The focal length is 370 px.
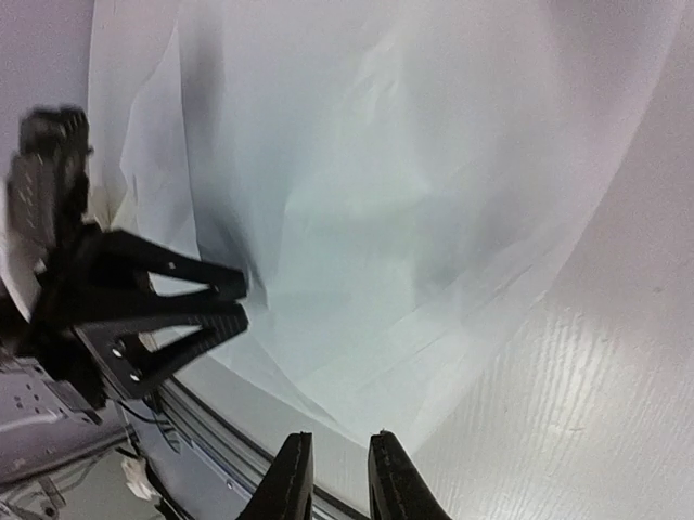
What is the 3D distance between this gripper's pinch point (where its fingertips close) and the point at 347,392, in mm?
138

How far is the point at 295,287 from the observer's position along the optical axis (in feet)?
0.783

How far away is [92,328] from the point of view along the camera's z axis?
0.136 metres

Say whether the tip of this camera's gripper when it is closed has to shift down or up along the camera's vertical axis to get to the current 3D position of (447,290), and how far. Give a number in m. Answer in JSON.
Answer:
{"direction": "up", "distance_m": 0.037}

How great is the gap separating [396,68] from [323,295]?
0.437 ft

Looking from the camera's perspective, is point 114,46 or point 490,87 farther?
point 114,46

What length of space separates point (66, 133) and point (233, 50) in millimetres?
166

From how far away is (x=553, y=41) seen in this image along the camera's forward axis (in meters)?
0.112

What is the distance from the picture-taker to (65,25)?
0.459 meters

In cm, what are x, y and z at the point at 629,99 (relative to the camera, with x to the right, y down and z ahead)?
(10.6, -5.9, 9.9)

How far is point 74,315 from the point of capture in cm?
13.2

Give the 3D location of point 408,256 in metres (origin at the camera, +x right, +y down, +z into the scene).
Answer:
(0.034, -0.002, 0.179)

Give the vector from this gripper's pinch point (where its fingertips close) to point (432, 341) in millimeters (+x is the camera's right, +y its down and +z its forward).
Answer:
(44, -11, 86)

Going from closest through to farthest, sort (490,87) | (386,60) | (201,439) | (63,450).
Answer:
(490,87)
(386,60)
(201,439)
(63,450)

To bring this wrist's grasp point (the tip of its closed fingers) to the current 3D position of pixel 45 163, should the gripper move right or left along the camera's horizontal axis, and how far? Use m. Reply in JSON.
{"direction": "left", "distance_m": 0.106}

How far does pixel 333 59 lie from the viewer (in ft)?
0.595

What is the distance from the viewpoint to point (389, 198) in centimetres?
17.9

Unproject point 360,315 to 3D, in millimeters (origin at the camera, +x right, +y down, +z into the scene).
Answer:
(12, 31, 207)

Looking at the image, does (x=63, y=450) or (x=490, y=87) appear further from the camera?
(x=63, y=450)

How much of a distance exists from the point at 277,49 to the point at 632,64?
0.639 feet

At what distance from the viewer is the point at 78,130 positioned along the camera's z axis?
119 mm

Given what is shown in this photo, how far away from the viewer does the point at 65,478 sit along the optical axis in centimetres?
60.3

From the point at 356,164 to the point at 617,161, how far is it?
12.3cm

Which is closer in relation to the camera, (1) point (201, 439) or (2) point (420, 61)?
(2) point (420, 61)

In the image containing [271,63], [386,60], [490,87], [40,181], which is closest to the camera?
[40,181]

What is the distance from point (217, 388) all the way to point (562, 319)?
1.079 feet

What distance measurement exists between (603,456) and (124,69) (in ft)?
1.925
